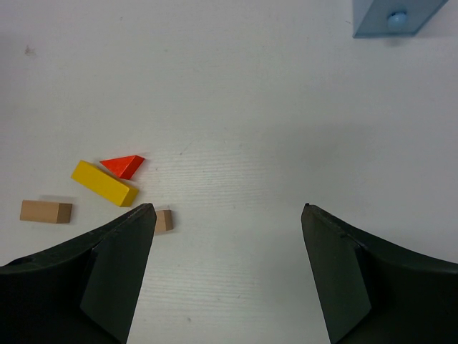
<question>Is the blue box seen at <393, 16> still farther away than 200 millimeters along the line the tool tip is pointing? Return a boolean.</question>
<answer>true</answer>
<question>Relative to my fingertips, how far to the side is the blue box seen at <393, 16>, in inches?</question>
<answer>right 7.0 inches</answer>
